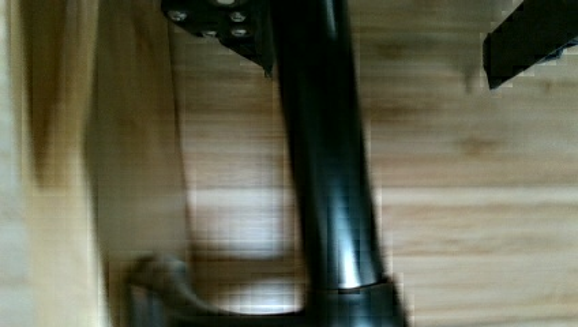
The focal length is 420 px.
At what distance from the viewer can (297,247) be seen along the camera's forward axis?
0.18m

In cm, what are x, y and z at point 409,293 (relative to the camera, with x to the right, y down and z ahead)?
(4.9, 5.8, 18.2)

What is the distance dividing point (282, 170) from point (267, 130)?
19mm

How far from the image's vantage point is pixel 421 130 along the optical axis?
0.613 feet

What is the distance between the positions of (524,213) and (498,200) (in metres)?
0.01

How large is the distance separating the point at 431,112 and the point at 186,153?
0.11 meters

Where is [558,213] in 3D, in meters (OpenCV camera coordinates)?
(0.118, 0.024, 0.190)

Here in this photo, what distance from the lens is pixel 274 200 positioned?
0.18 meters

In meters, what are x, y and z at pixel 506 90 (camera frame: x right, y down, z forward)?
(0.096, -0.031, 0.192)

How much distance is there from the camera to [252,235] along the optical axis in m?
0.17

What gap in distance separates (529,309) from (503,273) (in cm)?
2.0

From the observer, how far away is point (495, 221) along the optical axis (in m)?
0.19

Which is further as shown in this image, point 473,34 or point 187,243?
point 473,34

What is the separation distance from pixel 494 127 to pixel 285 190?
0.323ft

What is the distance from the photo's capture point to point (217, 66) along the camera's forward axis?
179mm

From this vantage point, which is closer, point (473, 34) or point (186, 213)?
point (186, 213)

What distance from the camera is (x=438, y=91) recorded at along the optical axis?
0.19 metres

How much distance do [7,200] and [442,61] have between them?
7.52 inches

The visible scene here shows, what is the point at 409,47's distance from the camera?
18.9 cm

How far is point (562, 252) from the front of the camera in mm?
189
